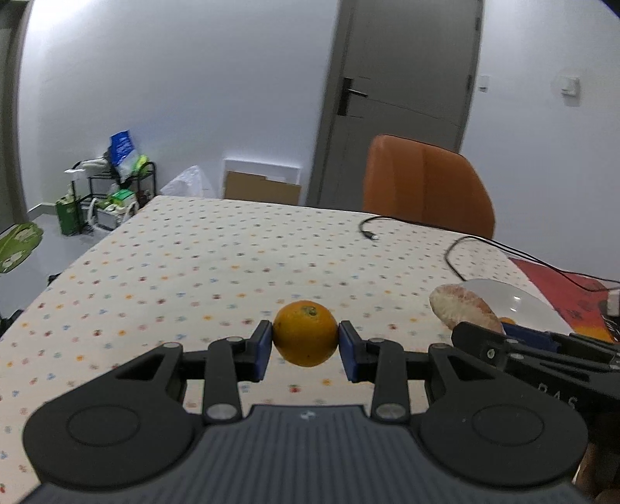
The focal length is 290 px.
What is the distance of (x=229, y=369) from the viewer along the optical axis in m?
0.079

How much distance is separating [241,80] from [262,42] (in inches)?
9.97

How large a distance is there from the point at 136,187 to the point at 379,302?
1754 millimetres

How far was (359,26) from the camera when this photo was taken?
1.203 metres

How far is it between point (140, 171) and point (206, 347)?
1.640 m

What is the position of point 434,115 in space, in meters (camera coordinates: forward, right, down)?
(1.452, 0.764, -0.856)

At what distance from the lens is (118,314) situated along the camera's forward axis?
224mm

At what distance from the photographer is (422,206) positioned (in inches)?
27.43

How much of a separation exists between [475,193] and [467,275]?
438 mm

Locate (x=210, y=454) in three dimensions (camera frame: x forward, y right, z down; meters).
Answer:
(0.044, -0.019, 0.038)

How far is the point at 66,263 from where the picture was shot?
133.5cm

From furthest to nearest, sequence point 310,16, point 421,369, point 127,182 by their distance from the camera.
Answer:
1. point 127,182
2. point 310,16
3. point 421,369

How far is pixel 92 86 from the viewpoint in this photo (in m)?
1.278

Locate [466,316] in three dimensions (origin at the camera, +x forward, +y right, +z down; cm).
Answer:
(16.5, 10.4, 3.8)

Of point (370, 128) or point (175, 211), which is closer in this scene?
point (175, 211)

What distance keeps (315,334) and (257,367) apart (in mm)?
46

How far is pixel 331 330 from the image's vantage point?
14.4cm

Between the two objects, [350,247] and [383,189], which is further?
[383,189]

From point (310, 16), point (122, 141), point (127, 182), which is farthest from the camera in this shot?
point (127, 182)

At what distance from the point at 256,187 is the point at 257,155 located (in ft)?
0.643

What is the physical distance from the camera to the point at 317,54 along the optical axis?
51.52 inches

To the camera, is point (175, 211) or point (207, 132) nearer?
point (175, 211)

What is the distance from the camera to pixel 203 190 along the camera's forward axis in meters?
1.508
